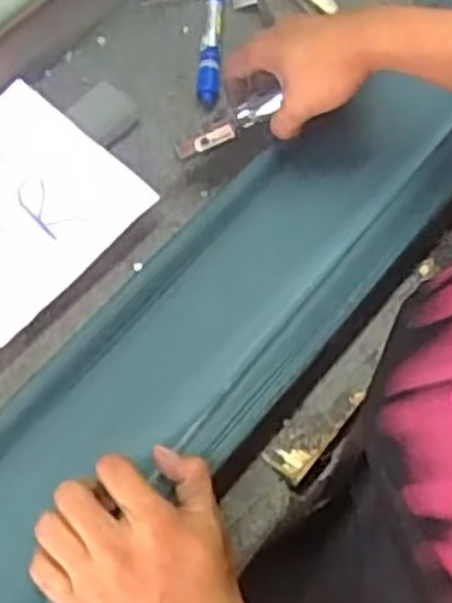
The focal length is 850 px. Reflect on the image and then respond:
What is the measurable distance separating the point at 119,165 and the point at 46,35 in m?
0.14

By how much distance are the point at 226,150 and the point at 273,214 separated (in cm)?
7.0

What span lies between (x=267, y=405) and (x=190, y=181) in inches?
8.06

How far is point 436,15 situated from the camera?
1.917 feet

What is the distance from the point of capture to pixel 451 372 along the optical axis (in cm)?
41.8

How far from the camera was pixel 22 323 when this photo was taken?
669 millimetres

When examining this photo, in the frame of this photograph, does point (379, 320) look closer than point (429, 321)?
No

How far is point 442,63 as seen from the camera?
22.90 inches

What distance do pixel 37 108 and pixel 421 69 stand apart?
32.0cm

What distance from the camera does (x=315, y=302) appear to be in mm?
653

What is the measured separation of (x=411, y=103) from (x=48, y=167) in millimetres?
305

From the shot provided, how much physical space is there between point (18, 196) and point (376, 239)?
0.945ft

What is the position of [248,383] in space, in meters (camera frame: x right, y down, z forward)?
(0.018, 0.060, 0.637)

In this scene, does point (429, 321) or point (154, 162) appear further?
point (154, 162)

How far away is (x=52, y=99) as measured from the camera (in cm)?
74.4

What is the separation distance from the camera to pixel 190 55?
0.79 m

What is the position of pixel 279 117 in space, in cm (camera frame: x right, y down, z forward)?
(4.3, -14.6, 66.7)

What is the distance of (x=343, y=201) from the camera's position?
27.49 inches

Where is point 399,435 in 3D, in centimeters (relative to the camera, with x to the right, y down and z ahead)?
(9.6, 7.4, 46.7)

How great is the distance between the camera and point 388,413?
483 millimetres
